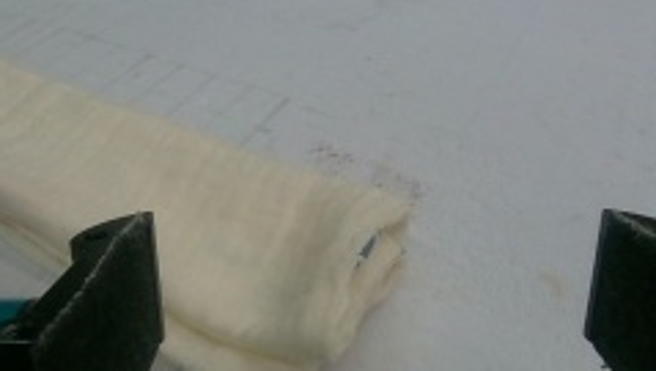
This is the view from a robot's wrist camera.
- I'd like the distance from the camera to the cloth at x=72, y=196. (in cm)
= 19.3
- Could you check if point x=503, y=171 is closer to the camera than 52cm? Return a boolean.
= True
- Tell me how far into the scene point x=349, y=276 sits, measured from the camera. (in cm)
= 15.3
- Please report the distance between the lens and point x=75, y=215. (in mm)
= 186
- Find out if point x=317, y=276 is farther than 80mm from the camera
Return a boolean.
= True
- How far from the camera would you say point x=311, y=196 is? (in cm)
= 18.9
